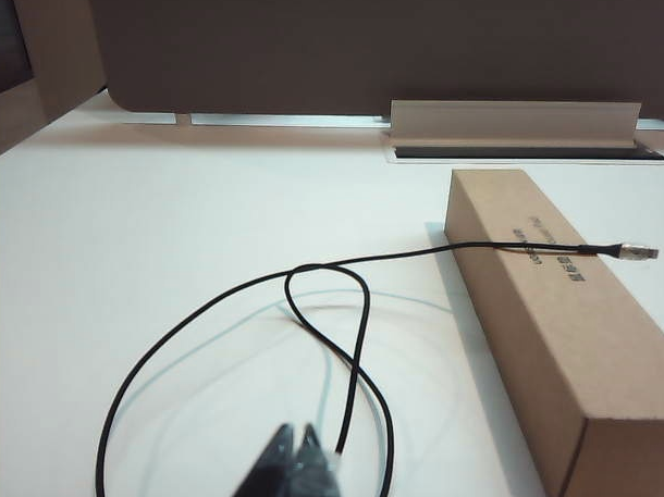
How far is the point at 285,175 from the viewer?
1.983ft

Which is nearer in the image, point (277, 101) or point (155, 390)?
point (155, 390)

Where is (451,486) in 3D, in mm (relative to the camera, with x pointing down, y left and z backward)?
(121, -61, -252)

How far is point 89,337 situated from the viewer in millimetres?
349

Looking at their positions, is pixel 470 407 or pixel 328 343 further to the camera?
pixel 328 343

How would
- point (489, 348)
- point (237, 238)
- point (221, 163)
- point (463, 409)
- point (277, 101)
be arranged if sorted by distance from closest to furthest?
point (463, 409), point (489, 348), point (237, 238), point (221, 163), point (277, 101)

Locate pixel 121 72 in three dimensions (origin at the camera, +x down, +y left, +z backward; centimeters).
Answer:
(-25.5, 30.4, -72.5)

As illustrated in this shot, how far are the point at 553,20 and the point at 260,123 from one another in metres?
0.450

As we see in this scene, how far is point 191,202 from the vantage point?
0.535m

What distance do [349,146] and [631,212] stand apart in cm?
36.0

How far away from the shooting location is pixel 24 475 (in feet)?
0.845

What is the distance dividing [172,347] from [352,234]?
0.674ft

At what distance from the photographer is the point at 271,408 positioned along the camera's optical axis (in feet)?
0.966

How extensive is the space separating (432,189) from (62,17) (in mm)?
1406

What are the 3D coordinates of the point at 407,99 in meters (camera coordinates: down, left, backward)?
(-0.225, -0.114, -0.742)

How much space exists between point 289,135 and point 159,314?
0.435 meters

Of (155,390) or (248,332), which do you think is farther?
(248,332)

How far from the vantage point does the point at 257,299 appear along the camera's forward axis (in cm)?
38.6

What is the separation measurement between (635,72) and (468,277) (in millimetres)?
547

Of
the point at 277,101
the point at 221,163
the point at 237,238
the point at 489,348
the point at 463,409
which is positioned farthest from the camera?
the point at 277,101

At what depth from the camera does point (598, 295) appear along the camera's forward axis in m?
0.281

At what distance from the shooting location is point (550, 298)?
27.8cm

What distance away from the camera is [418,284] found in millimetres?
405
